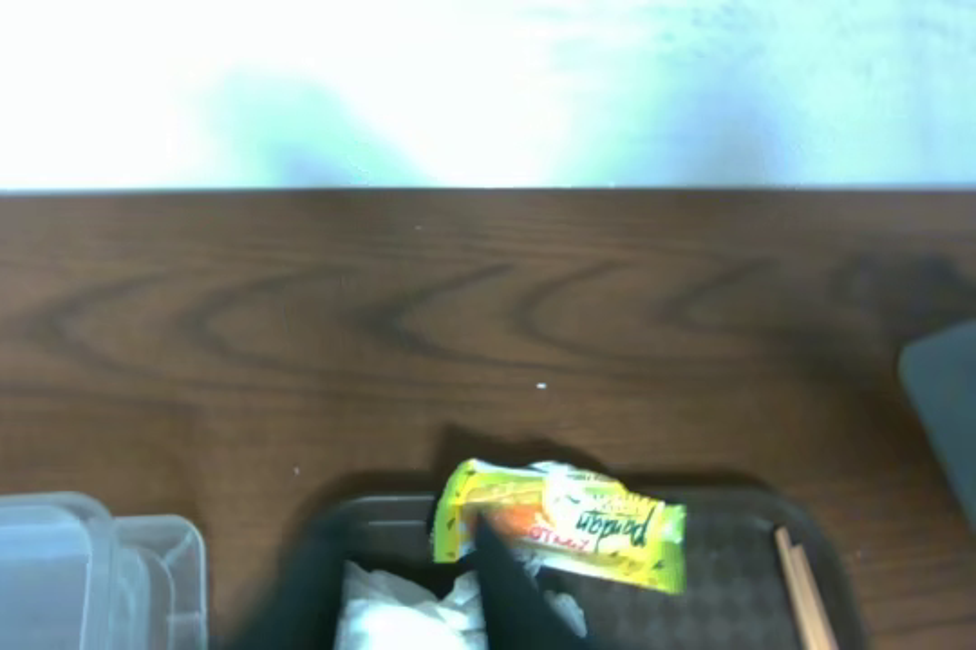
Q1. Copying the photo's arrangement of the green-yellow snack wrapper and the white tissue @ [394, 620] onto a shelf, which side would the white tissue occupy, right or left?
A1. left

Q2. Suppose each object is pasted where the other one was. Is the white tissue now to the right or left of the green-yellow snack wrapper?
A2. right

